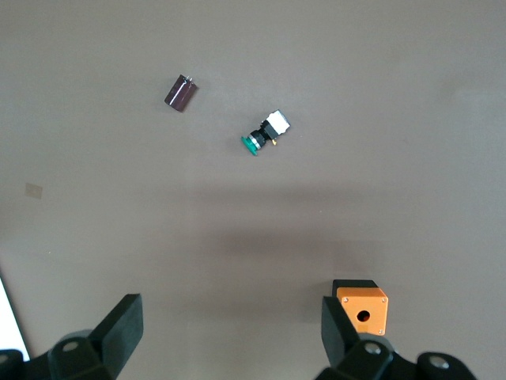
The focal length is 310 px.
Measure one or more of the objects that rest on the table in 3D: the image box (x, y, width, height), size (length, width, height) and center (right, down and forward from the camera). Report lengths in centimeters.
- dark brown cylindrical capacitor: [164, 75, 34, 37], [5.2, 3.2, 2.5], [-11.5, -15.6, 49.9] cm

